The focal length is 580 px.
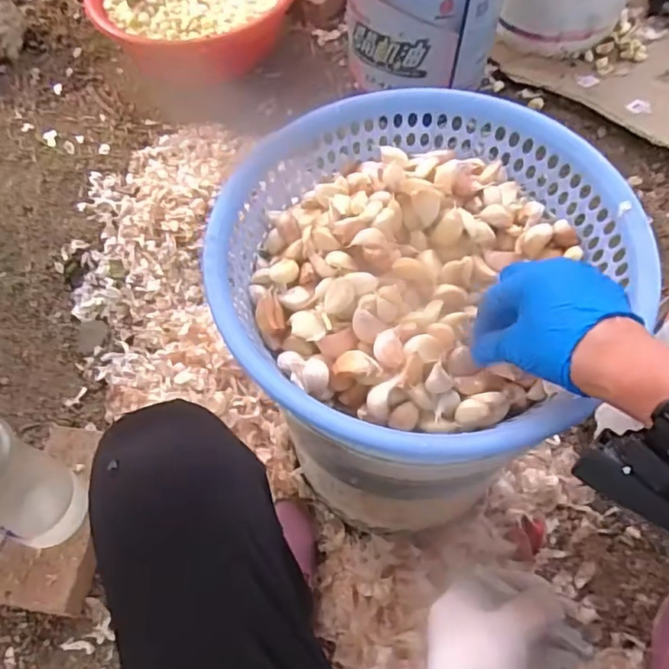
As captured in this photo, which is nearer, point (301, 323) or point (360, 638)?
point (301, 323)

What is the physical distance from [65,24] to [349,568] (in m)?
1.454

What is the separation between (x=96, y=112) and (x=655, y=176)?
1.124m

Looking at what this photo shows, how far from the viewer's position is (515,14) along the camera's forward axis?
1.246 m

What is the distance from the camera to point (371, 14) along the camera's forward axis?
105.6 cm

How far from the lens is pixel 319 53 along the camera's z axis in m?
1.353

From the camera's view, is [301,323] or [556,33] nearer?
[301,323]

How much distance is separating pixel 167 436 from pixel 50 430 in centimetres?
59.7

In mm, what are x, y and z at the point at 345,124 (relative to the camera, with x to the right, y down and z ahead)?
(9, -200, 572)

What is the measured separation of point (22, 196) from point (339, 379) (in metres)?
0.946

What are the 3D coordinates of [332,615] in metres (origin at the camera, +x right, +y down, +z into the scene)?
(-0.004, 0.342, 0.692)

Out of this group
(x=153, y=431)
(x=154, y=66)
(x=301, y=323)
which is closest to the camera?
(x=153, y=431)

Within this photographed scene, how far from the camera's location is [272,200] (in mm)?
556

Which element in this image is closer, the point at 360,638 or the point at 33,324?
the point at 360,638

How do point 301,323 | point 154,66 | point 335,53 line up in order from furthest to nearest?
point 335,53, point 154,66, point 301,323

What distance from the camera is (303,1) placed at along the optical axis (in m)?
1.381

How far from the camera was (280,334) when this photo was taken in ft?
1.608

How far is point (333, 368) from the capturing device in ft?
1.516

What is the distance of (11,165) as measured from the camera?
3.839 feet

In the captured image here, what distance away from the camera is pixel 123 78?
4.321 ft

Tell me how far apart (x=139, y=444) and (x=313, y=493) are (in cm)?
44.9

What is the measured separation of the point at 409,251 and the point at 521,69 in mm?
981

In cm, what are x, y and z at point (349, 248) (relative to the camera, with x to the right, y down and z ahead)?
(1.1, -7.2, 49.4)
